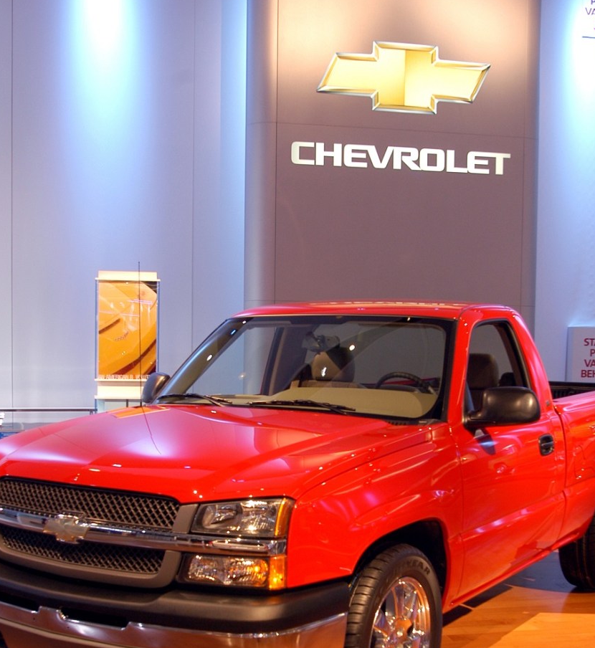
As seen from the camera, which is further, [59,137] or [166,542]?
[59,137]

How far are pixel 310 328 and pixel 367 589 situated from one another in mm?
1562

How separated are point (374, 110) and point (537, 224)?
9.32 ft

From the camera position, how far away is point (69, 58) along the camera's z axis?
10407 millimetres

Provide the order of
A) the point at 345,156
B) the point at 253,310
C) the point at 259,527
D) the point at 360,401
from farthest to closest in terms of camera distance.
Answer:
the point at 345,156
the point at 253,310
the point at 360,401
the point at 259,527

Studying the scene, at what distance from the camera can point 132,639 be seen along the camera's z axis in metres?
2.79

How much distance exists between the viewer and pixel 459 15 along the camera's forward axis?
10259 millimetres

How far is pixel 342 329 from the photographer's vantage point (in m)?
4.24

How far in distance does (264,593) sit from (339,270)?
729 centimetres

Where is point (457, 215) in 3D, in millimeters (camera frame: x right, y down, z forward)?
(1767, -1195, 10267)

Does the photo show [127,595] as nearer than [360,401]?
Yes

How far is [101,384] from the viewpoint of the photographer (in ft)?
28.3

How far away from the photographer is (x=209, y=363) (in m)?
4.43

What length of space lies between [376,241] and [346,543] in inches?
288

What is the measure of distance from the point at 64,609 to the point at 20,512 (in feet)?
1.37

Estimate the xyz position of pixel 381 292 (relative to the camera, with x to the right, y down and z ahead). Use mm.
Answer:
(913, -344, 10042)

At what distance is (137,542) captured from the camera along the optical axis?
2.88 metres

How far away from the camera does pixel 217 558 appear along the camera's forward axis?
2809 mm

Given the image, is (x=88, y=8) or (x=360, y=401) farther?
(x=88, y=8)

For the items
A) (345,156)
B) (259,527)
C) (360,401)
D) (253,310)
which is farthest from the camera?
(345,156)

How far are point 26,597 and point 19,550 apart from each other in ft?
0.68

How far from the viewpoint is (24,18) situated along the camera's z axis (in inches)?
405

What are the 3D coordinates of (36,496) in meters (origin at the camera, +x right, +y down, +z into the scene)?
(-0.90, 0.60, 3.17)
